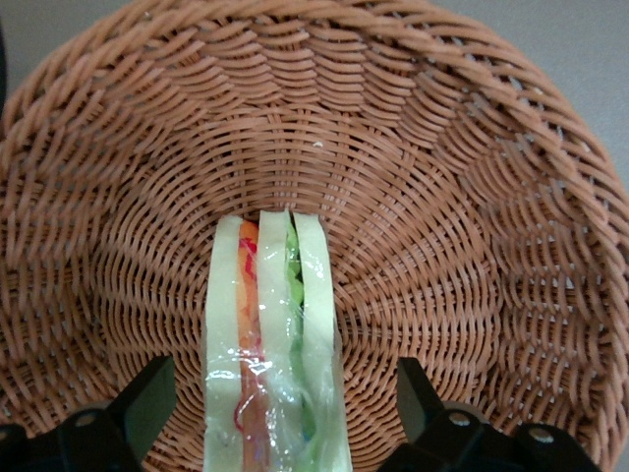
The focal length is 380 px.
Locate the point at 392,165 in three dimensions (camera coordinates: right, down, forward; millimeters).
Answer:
(35, -35, 179)

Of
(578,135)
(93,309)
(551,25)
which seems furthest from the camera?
(93,309)

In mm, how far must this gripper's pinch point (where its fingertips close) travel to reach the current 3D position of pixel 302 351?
23

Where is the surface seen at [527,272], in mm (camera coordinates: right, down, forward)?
(96, 14, 173)

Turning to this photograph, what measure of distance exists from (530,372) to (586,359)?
2.9 centimetres

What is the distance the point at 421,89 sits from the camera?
0.485 feet

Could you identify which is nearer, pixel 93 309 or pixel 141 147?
pixel 141 147

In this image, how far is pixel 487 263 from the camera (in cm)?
18.7

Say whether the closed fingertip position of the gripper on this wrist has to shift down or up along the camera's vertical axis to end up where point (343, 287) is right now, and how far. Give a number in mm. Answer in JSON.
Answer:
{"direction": "up", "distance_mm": 29}

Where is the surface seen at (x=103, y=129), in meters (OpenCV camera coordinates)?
(-0.093, -0.049, 0.165)

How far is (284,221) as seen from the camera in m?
0.167

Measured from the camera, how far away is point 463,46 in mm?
127

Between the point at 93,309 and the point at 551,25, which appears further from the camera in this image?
the point at 93,309

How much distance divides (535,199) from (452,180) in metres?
0.038

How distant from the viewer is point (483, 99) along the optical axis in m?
0.136

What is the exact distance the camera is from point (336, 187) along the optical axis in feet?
0.603

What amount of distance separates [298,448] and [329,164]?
0.121 metres

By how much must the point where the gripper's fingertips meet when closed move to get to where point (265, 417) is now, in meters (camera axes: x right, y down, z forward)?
(-0.006, 0.010, -0.028)

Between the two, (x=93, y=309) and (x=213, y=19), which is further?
(x=93, y=309)

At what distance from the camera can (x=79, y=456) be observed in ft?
0.284

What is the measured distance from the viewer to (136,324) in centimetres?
20.8

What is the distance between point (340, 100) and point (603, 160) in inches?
4.03

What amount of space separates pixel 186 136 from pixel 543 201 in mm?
160

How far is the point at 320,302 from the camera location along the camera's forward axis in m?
0.153

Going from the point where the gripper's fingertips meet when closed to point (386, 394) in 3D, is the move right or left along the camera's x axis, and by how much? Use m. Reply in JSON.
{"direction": "right", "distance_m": 0.050}

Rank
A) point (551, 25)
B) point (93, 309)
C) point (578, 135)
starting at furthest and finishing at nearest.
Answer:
point (93, 309), point (551, 25), point (578, 135)

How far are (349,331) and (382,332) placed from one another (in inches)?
0.68
